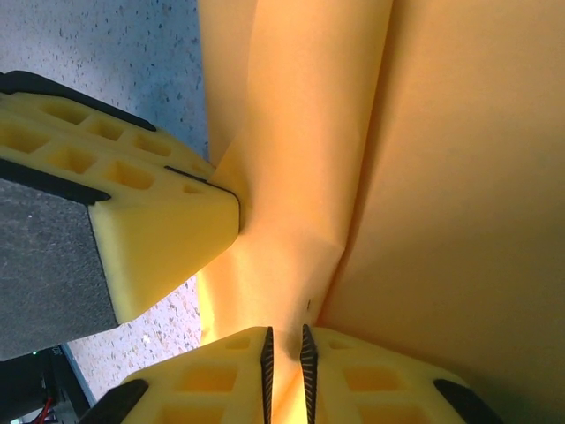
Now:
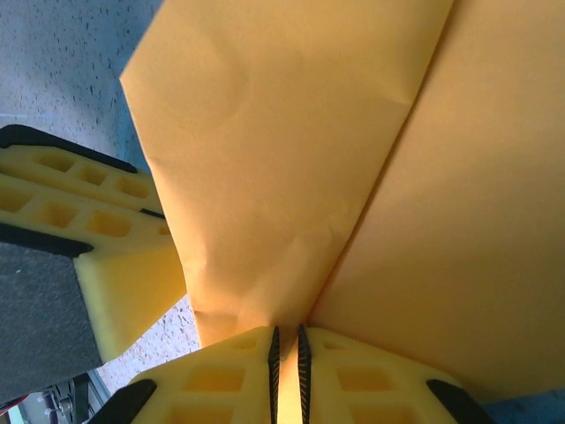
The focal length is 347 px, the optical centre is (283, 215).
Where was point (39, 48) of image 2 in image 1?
hidden
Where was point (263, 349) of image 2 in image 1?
on the gripper
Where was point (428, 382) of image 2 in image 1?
on the gripper
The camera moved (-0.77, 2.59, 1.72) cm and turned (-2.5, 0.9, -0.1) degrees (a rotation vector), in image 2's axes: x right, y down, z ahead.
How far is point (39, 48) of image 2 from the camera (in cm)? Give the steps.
In image 1: hidden, so can't triangulate
Estimated depth ≈ 22.2 cm
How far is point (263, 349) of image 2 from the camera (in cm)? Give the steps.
In image 1: it moves with the camera, so can't triangulate
Estimated depth ≈ 7.5 cm
